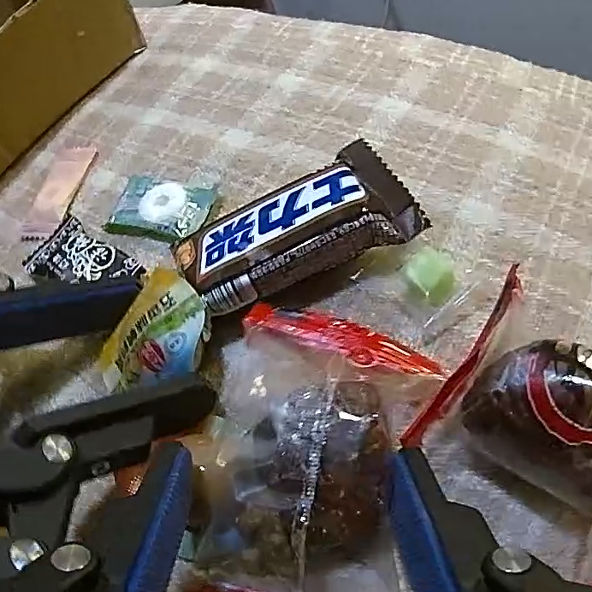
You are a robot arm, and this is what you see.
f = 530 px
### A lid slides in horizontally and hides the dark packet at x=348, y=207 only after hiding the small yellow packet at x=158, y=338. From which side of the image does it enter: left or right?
left

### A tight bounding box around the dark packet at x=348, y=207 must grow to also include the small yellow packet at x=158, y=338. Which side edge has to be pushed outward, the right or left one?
left

